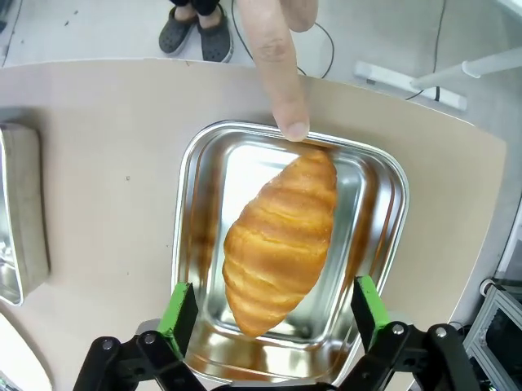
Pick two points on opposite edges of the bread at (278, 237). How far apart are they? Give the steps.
Actual size ~ 5.9 cm
Endpoints: (244, 208), (319, 273)
Size in pixels = sqrt((319 - 244)**2 + (273 - 208)**2) = 99 px
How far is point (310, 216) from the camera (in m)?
0.157
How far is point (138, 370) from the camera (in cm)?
9.0
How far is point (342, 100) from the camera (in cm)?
19.2
